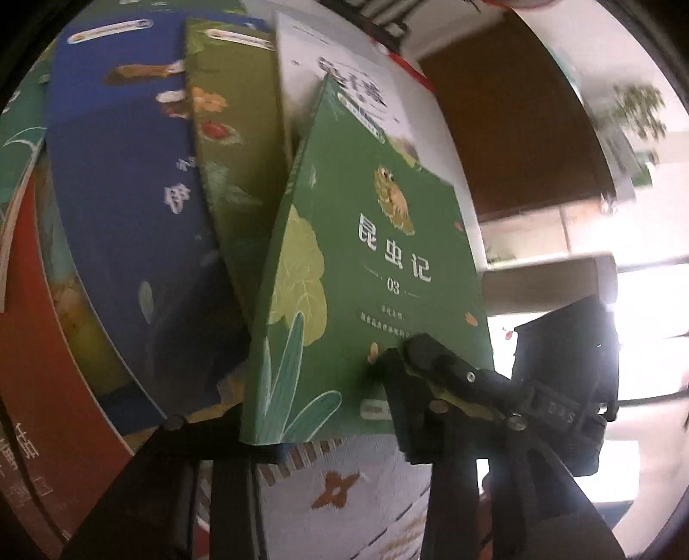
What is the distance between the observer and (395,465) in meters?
0.174

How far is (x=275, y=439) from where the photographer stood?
6.5 cm

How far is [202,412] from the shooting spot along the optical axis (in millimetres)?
94

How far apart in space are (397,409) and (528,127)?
48.2cm

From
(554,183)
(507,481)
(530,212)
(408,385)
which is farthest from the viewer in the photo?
(530,212)

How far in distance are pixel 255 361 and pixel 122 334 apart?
0.061m

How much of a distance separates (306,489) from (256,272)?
4.98 inches

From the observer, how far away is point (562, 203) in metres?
0.301

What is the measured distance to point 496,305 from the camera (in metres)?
0.336

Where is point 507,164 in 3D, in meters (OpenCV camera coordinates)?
(0.282, -0.209, 0.348)

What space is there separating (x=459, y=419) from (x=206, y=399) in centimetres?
9.8

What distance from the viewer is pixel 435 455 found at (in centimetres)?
5.9

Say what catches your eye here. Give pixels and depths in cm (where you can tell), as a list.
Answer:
- white book (344, 64): 18.5 cm
- blue book (125, 194)
- green book (370, 275)
- olive book (232, 142)

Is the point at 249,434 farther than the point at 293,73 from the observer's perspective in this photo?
No

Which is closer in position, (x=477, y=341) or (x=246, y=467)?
(x=246, y=467)

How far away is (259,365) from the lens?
2.67 inches

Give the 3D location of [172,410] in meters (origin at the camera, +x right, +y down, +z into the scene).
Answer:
(-0.070, 0.050, 0.085)

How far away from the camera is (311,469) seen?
0.127m
